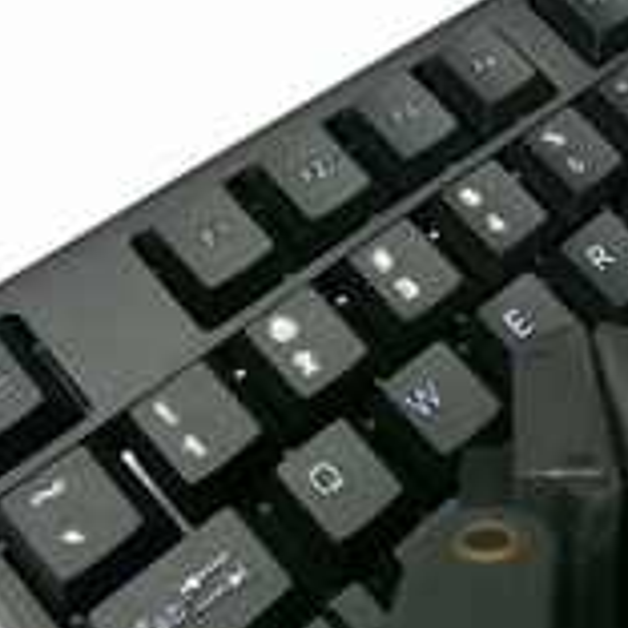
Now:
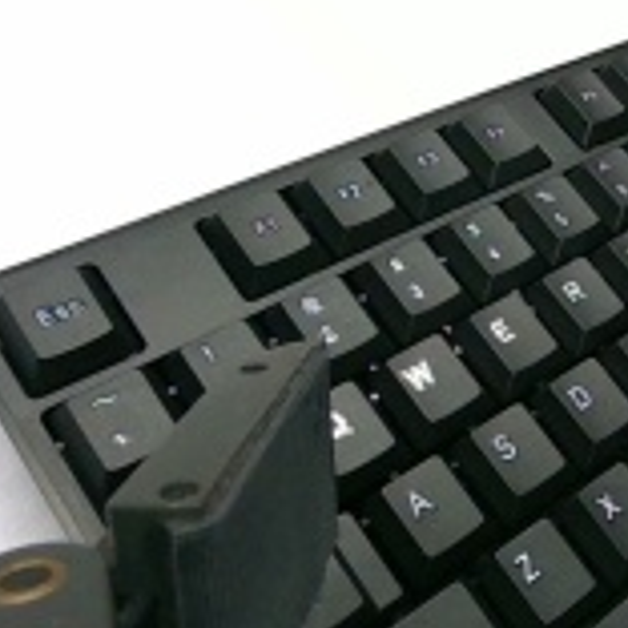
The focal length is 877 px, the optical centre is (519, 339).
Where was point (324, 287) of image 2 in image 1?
[295, 301]
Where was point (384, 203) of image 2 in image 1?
[357, 179]
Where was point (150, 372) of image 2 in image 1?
[98, 442]
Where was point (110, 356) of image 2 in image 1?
[46, 433]
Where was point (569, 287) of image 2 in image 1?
[594, 253]
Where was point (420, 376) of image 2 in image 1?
[425, 398]
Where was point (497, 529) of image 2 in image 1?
hidden
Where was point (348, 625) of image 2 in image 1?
out of view
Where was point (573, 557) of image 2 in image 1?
out of view
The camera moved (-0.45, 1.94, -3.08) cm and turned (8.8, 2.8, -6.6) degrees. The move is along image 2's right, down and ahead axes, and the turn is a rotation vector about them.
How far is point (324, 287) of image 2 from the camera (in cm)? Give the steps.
Match in image 1: (295, 301)
Lens distortion: small
With the camera's turn undone = (295, 301) rotated by (-8.8, -2.8, 6.6) degrees = (246, 408)
Shift in y = 408 - 287 = 121 px
Pixels from centre = 408 - 339 = 69 px
Depth = (focal length * move down - pixels from centre * move ahead) / shift = (877 * 1.94 - 69 * (-3.08)) / 121 = (1701.38 - (-212.52)) / 121 = 1913.9 / 121 = 15.8 cm
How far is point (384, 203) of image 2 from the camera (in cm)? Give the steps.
Match in image 1: (357, 179)
Lens distortion: small
With the camera's turn undone = (357, 179) rotated by (-8.8, -2.8, 6.6) degrees = (327, 295)
Shift in y = 295 - 203 = 92 px
Pixels from centre = 295 - 339 = -44 px
Depth = (focal length * move down - pixels from centre * move ahead) / shift = (877 * 1.94 - (-44) * (-3.08)) / 92 = (1701.38 - 135.52) / 92 = 1565.86 / 92 = 17.0 cm
